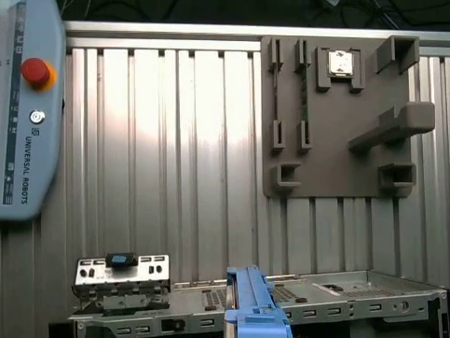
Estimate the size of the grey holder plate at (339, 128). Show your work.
Real size ≈ 20.5 cm
Edges: (263, 117), (433, 116)
Size in pixels = √((433 - 263)² + (117 - 116)²) = 170 px
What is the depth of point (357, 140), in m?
0.48
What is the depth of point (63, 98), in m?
0.47
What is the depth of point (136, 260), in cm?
35.1
